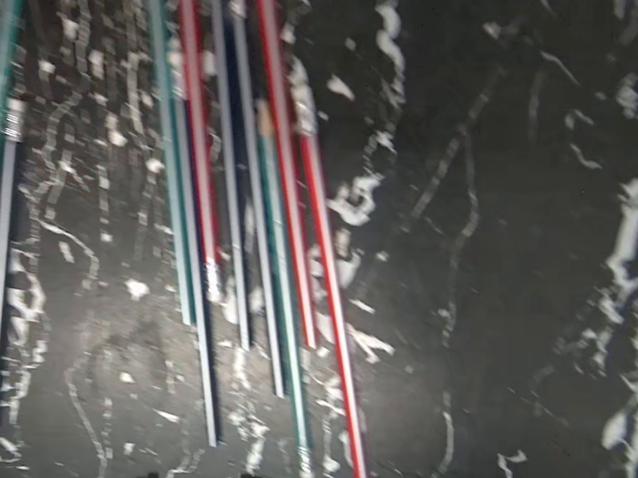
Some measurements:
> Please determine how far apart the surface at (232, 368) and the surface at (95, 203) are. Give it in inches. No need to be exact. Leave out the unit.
4
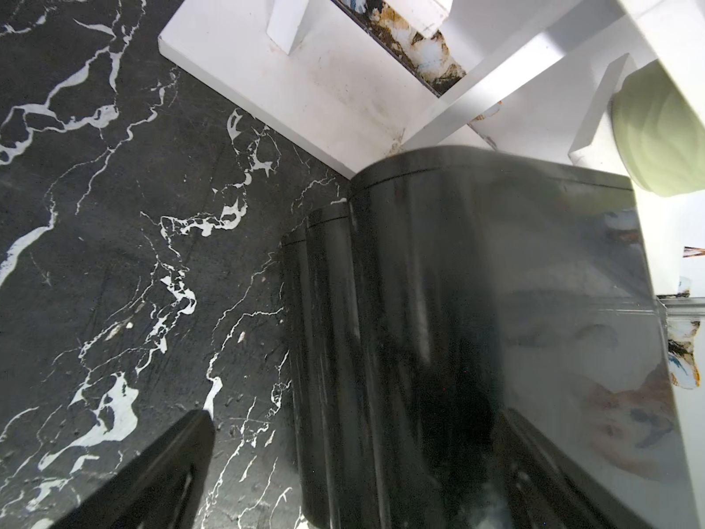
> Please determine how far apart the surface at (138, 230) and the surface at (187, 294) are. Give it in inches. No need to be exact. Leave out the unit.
2
